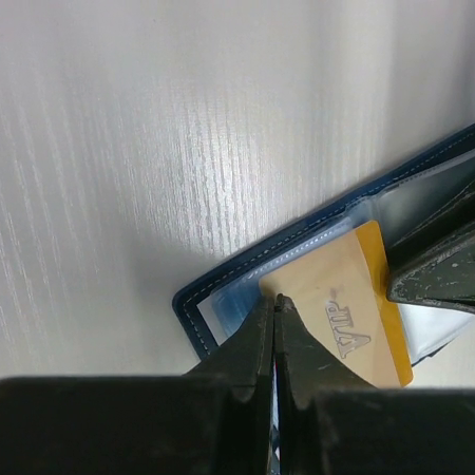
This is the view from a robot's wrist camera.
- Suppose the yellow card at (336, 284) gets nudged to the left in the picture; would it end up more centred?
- Yes
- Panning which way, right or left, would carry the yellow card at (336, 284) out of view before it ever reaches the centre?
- Left
